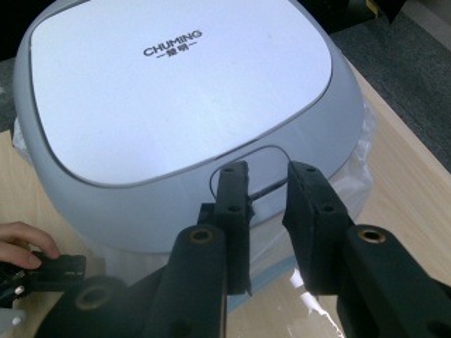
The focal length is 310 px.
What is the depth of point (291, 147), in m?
0.155
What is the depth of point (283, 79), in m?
0.171
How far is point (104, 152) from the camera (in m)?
0.152
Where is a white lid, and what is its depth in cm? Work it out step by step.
Location: (148, 109)
Edge pixels: (34, 92), (322, 92)
Span in pixels = 322 − 34 = 288 px
True span ≈ 16.1 cm
Distance from the camera = focal length × true span / span in pixels = 310 × 16.1 / 288 = 17.3 cm
